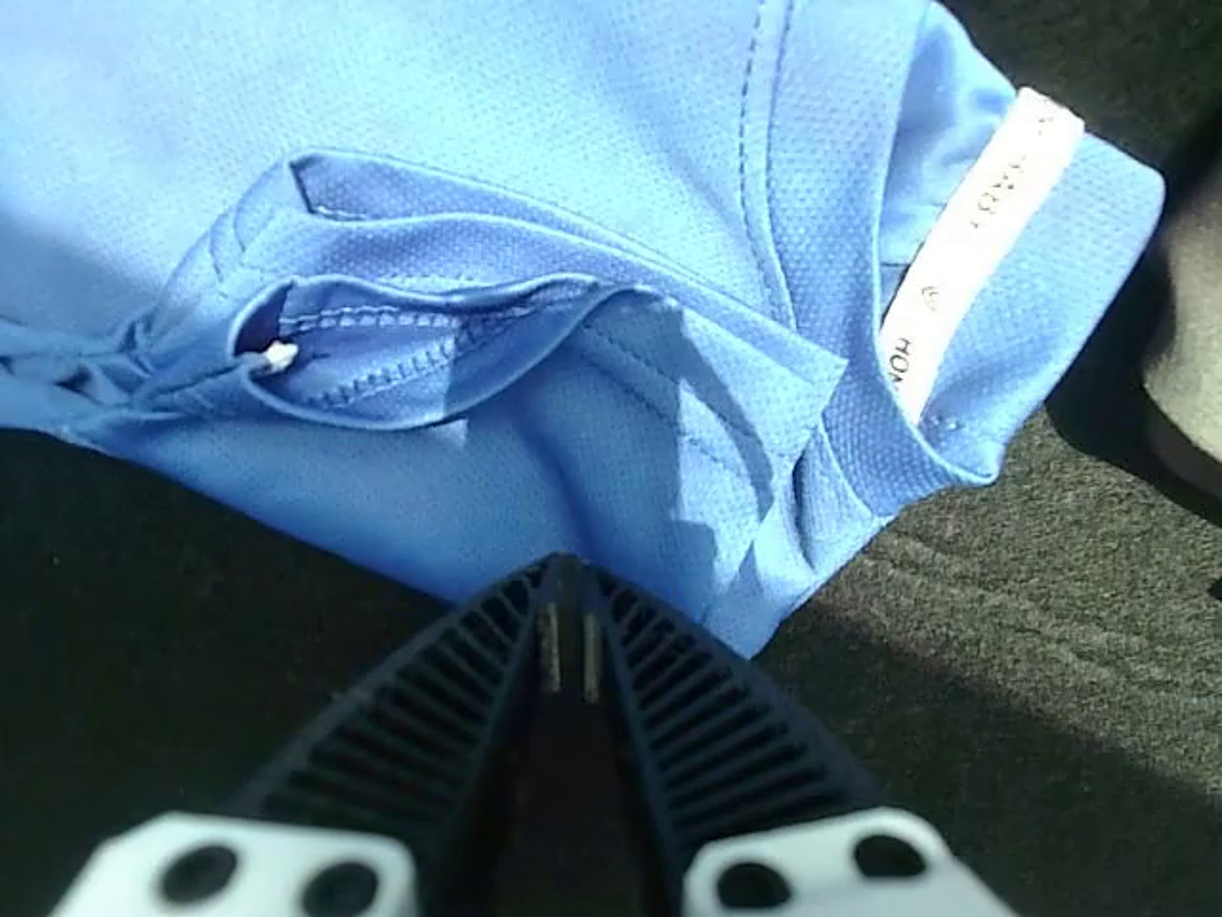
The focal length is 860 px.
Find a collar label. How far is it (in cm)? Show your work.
Pixel: (965, 237)
Edges: (929, 233), (995, 271)
Apparent size = sqrt((995 - 929)^2 + (271 - 233)^2) = 76 px
Actual size ≈ 1.3 cm
Depth = focal length * actual size / apparent size = 860 * 1.3 / 76 = 14.7 cm
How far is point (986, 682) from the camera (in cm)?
20.0
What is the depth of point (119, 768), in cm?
22.1
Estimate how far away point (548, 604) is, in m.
0.12
